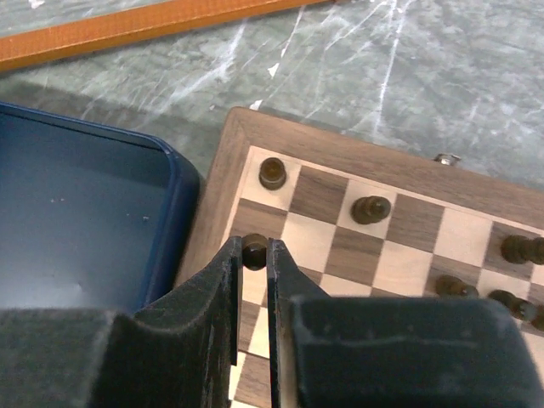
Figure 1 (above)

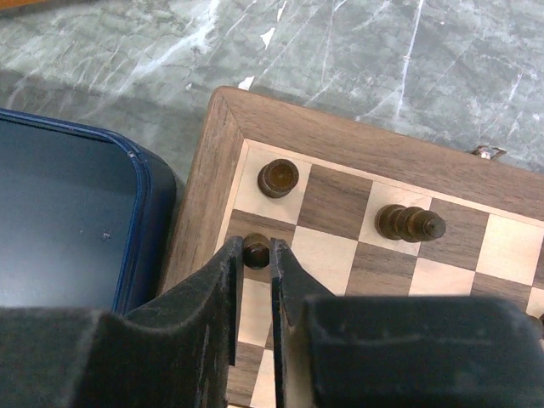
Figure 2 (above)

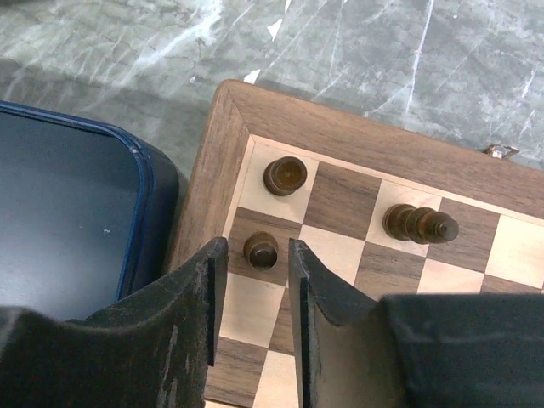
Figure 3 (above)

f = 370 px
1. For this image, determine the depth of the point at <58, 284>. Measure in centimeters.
18.5
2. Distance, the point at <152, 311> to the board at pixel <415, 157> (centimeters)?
13.9
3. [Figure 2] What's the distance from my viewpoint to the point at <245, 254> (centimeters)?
14.9
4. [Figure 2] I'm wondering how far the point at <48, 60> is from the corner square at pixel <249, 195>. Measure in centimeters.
12.9
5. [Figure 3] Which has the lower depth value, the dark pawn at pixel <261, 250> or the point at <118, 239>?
dark pawn at pixel <261, 250>
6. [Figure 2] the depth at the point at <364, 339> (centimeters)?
3.2
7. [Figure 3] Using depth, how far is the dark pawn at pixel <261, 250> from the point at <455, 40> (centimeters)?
15.6
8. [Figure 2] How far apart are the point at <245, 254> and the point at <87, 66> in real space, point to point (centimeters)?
13.3
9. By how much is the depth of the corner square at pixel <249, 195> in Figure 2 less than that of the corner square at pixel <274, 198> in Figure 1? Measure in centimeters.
5.5
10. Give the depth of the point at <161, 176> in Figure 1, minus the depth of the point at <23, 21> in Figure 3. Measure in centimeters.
6.9
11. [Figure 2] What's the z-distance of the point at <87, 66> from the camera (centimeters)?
19.2
